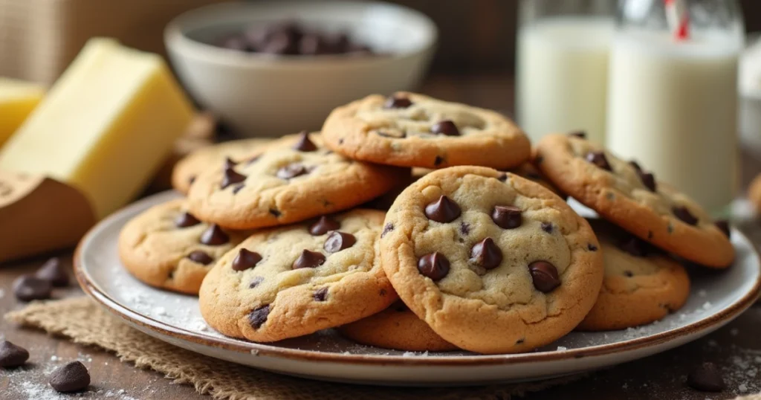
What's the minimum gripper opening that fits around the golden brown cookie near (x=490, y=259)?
Roughly 7.2 centimeters.
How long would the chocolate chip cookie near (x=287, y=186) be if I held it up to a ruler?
Maybe 7.9 centimeters.
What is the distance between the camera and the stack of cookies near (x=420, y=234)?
Looks like 41.8 centimeters.
